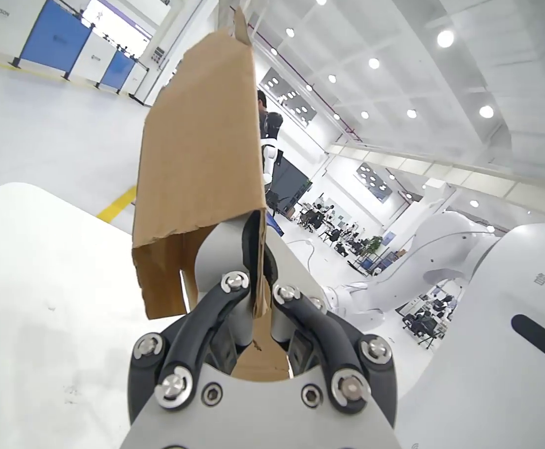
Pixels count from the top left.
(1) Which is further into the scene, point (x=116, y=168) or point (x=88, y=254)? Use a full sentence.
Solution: Looking at point (x=116, y=168) and point (x=88, y=254), the one further back is point (x=116, y=168).
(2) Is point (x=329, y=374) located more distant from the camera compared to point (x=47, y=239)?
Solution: no
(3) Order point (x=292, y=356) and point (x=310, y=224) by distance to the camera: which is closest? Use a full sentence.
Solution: Weighing point (x=292, y=356) against point (x=310, y=224) for camera distance, the nearer is point (x=292, y=356).
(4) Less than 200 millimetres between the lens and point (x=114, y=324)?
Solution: no
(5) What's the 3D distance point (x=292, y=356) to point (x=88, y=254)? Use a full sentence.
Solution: The segment joining point (x=292, y=356) and point (x=88, y=254) has a length of 530 millimetres.
